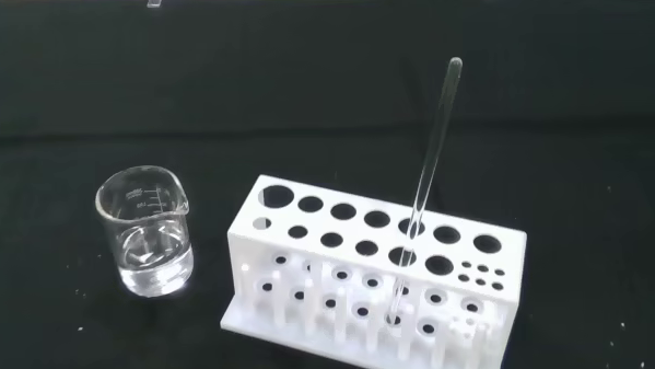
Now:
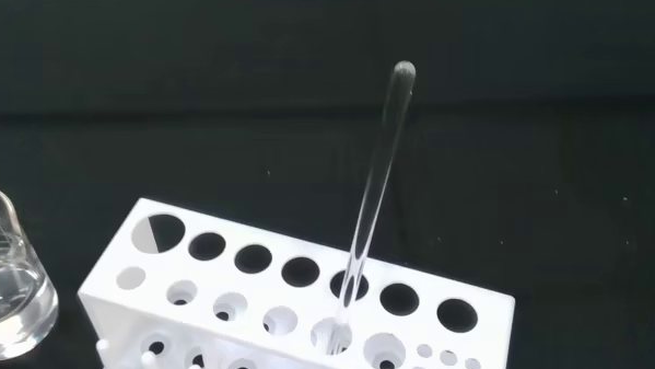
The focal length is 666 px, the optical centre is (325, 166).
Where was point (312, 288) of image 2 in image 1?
[386, 228]
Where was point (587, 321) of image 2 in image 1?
[582, 269]
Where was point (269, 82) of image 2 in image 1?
[330, 109]
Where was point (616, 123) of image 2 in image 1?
[601, 134]
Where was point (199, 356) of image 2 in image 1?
[299, 292]
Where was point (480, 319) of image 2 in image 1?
[503, 245]
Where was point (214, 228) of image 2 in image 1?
[314, 193]
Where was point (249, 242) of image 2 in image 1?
[340, 201]
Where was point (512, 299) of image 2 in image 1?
[524, 233]
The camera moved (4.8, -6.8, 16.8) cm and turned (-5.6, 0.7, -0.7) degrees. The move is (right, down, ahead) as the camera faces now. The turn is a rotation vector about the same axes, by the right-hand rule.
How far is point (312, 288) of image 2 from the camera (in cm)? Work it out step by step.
Same point in image 1: (386, 228)
Lens distortion: small
Corrected for the turn = (386, 228) rotated by (5.6, -0.7, 0.7) degrees = (377, 163)
Parallax in y = 163 - 288 = -125 px
Pixels from centre = 163 - 166 = -3 px
Depth = (focal length * move down - pixels from centre * move ahead) / parallax = (666 * (-6.8) - (-3) * 16.8) / (-125) = (-4528.8 - (-50.4)) / (-125) = -4478.4 / (-125) = 35.8 cm
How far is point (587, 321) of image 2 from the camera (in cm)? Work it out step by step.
Same point in image 1: (582, 269)
Lens distortion: small
Corrected for the turn = (582, 269) rotated by (5.6, -0.7, 0.7) degrees = (569, 206)
Parallax in y = 206 - 321 = -115 px
Pixels from centre = 206 - 166 = 40 px
Depth = (focal length * move down - pixels from centre * move ahead) / parallax = (666 * (-6.8) - 40 * 16.8) / (-115) = (-4528.8 - 672) / (-115) = -5200.8 / (-115) = 45.2 cm
